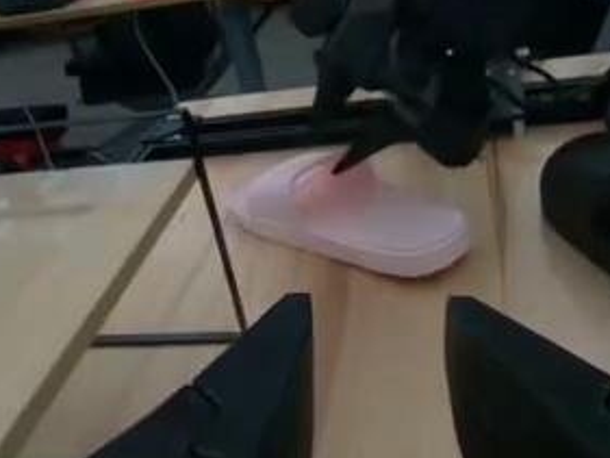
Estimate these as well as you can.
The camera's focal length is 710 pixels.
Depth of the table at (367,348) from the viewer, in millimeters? 494 mm.
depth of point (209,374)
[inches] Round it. 3 in.
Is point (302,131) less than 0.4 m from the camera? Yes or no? No.
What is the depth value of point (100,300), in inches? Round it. 13 in.
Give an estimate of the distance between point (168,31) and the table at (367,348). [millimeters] 2479 mm.
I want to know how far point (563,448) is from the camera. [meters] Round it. 0.07 m.
